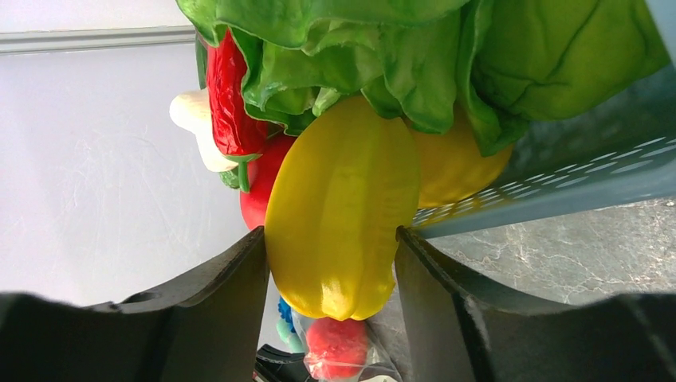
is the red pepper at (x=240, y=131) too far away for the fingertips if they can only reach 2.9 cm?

Yep.

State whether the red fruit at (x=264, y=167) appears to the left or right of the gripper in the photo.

left

